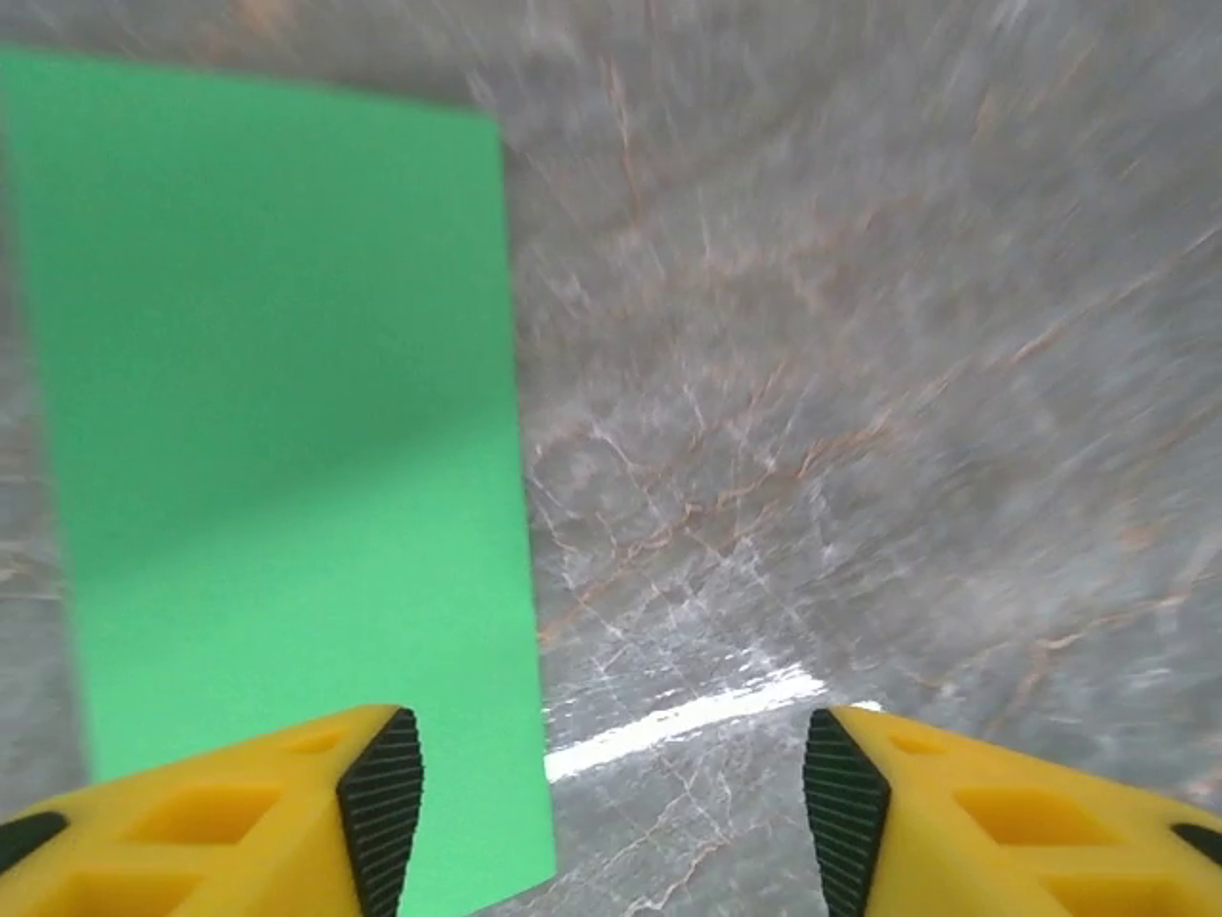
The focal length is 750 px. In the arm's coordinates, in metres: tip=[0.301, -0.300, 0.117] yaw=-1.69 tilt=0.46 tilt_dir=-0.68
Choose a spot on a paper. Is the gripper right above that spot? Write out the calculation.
Paper: at (287, 478)
Spot straight below the gripper: (514, 572)
Offset right in the picture ≈ -0.055 m
Offset up in the picture ≈ 0.027 m
Picture right, in the arm's axes = (cos(yaw), sin(yaw)) = (cos(-1.69), sin(-1.69)) = (-0.119, -0.993)
Picture up, in the arm's axes = (-sin(yaw), cos(yaw)) = (0.993, -0.119)
Move = offset right × picture right + offset up × picture up = -0.055 × (-0.119, -0.993) + 0.027 × (0.993, -0.119) = (0.033, 0.051) m
Target = tip + move = (0.301, -0.300) + (0.033, 0.051) = (0.334, -0.249) m
Length of the move = √(0.033² + 0.051²) = 0.061 m
Lined up (within 0.02 m)? 0.061 ≥ 0.02, so no
